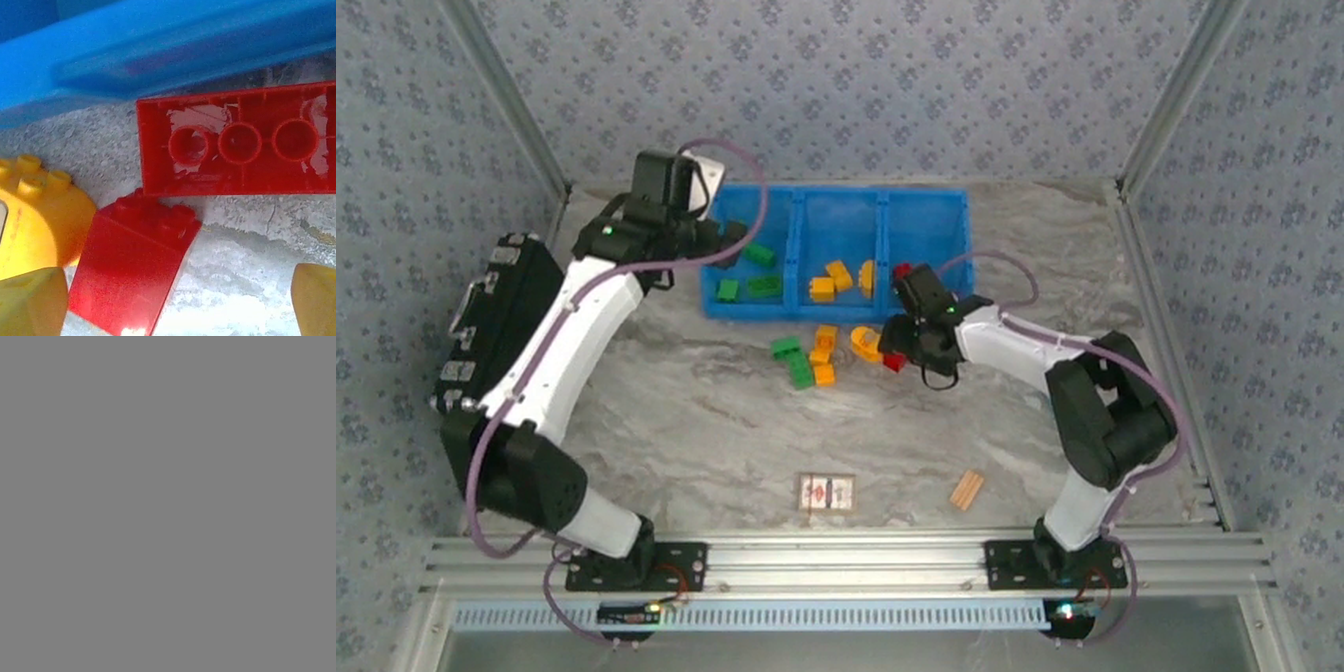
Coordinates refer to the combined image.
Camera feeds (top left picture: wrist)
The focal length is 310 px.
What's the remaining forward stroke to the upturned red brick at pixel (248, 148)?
2.2 centimetres
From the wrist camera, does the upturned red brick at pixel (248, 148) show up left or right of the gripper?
Right
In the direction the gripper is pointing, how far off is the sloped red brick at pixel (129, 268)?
0.6 centimetres
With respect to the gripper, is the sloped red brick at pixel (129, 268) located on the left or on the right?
Left
